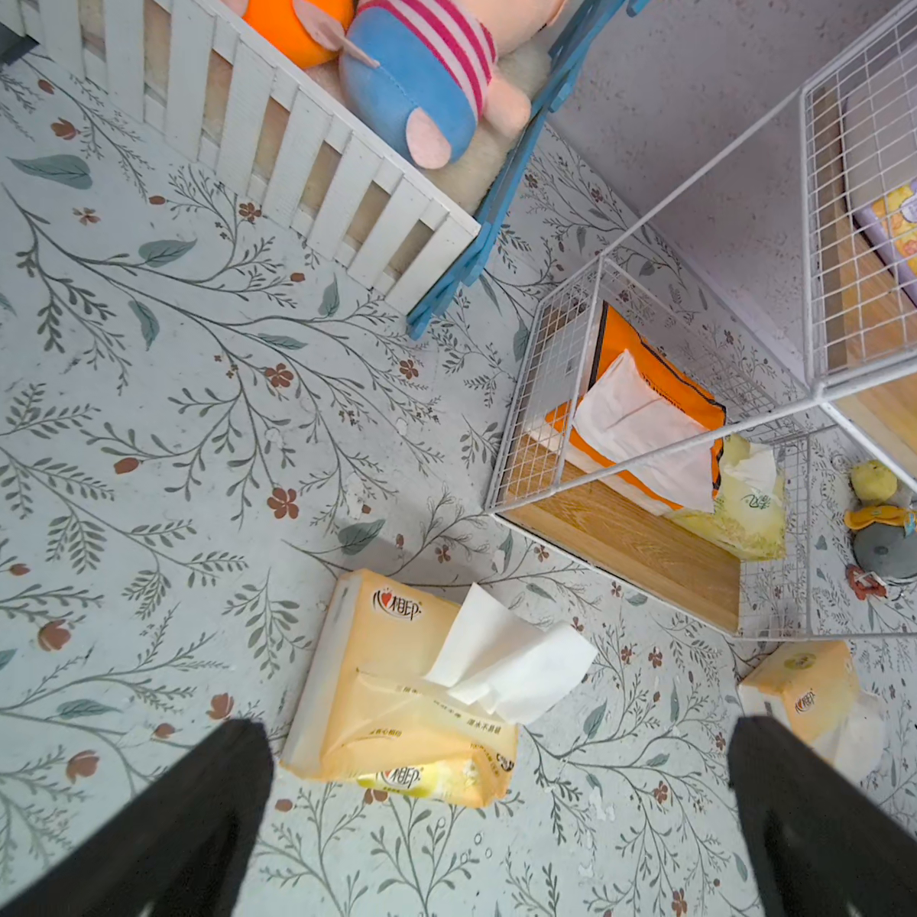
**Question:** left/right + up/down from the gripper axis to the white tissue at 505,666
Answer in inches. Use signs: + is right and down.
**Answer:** (-0.2, 5.0)

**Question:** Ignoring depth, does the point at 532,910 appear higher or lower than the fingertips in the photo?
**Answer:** lower

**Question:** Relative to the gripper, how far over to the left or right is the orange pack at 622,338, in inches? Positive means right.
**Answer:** 3.2

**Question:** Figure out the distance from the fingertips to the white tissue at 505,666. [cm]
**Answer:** 18.3

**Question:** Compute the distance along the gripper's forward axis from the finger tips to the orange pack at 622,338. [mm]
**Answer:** 310

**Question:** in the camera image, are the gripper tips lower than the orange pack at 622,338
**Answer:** yes

